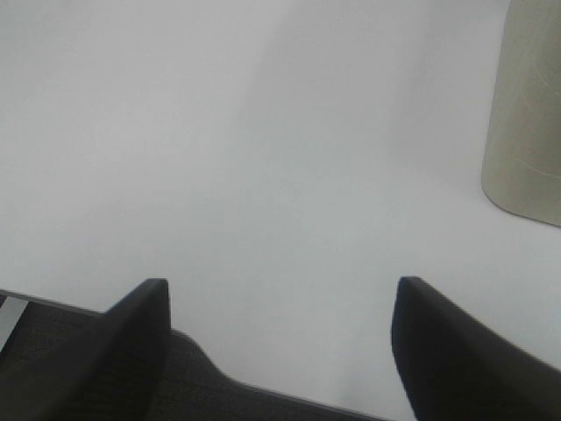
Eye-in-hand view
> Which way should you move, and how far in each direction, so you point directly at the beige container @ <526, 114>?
right 6.6 inches and up 0.7 inches
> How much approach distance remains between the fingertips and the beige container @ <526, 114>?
7.5 inches
